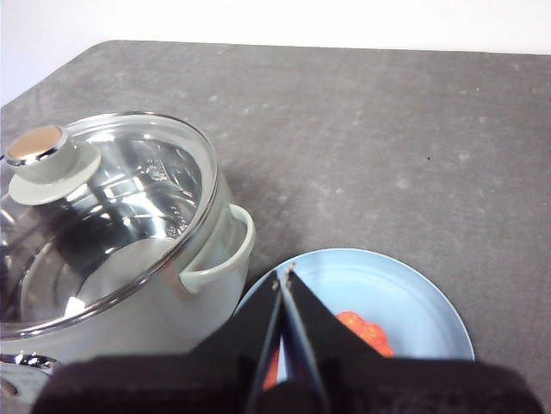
Could you tell me how far apart the surface at (257, 134) and the surface at (292, 96) really are, in cm? Answer in a sentence. It comes to 11.1 centimetres.
Estimate the camera's range to the surface at (519, 226). (in cm) Tell me briefly. 39.7 centimetres, roughly.
Can you tell how far the surface at (19, 385) is from the camera, in cm? Answer in a sentence. The surface at (19, 385) sits about 27.1 centimetres away.
Measure how much further back the surface at (102, 162) is relative to the surface at (81, 335). (in cm) Tell me briefly. Roughly 14.8 centimetres.
